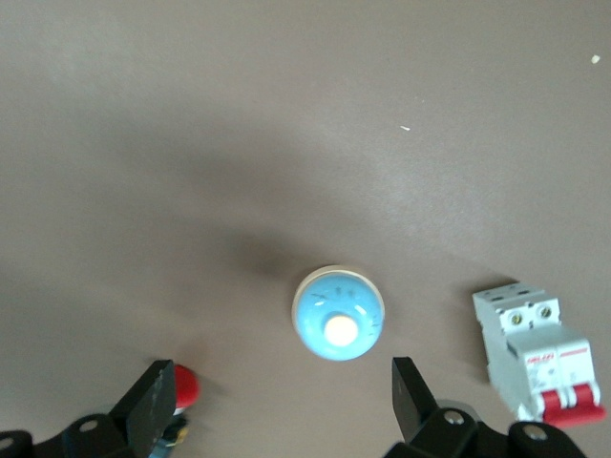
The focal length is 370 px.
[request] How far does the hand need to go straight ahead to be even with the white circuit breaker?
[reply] 3.9 cm
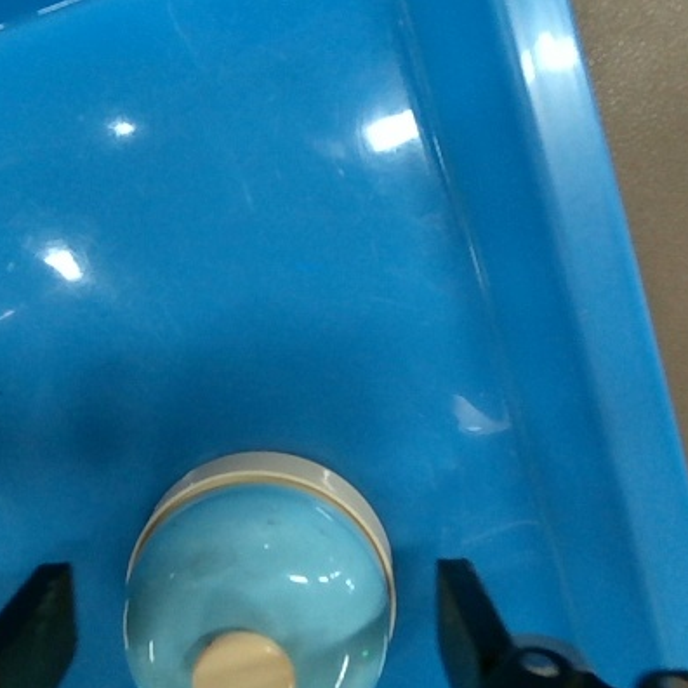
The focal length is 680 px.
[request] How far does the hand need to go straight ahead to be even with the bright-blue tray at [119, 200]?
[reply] 0.5 cm
